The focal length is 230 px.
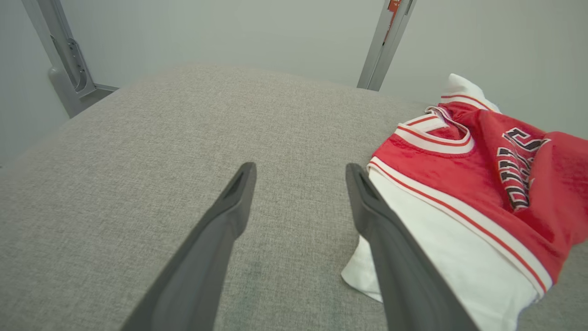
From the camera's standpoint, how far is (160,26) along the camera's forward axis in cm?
67.3

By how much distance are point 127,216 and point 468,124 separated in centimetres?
37.6

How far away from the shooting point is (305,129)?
10.28 inches

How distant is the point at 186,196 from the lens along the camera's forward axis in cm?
17.7

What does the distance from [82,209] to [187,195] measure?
7.4 cm

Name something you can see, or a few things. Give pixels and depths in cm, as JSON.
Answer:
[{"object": "garment", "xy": [459, 184], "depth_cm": 21.2}]

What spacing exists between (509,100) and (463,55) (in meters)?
0.226

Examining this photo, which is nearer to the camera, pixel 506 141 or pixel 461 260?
pixel 461 260

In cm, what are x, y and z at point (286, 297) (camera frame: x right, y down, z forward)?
(-0.4, 8.6, 13.7)

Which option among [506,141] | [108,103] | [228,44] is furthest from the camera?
[228,44]

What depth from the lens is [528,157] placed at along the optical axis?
234 millimetres

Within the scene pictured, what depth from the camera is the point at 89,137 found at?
221 millimetres

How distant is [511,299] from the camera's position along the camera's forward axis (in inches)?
5.64

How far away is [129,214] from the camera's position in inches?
6.34

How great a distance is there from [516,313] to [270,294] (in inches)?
6.50

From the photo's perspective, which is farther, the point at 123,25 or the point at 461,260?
the point at 123,25

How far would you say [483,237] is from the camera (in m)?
0.171

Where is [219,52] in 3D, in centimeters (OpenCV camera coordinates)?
(-23.2, -33.4, 70.0)
